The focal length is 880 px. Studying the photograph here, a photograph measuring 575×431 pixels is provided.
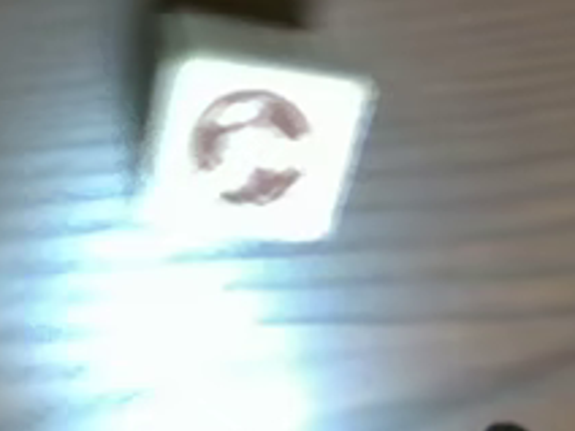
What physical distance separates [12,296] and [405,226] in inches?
3.25

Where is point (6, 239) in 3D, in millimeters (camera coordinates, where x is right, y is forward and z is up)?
(-56, 171, -5)

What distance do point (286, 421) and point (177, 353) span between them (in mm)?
31

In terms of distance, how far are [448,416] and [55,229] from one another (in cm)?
10.1

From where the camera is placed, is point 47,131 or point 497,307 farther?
point 497,307

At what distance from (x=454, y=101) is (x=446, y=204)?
2.2cm

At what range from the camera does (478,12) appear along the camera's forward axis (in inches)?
6.82

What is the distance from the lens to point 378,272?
19.3cm

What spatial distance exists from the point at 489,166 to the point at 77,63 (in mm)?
86

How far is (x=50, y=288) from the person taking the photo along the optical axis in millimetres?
178

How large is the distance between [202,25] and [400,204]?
0.192 feet

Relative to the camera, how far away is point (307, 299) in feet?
0.632

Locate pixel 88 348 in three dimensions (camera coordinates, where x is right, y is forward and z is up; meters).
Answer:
(-0.043, 0.186, -0.028)

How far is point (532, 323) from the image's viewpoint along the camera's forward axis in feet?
0.682

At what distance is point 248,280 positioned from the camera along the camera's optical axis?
187 millimetres

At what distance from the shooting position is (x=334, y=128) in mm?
148

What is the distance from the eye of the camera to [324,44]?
0.167 m

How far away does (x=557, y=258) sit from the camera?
201mm

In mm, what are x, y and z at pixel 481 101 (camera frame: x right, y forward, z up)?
(37, 182, 23)

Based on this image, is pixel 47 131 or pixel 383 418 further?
pixel 383 418
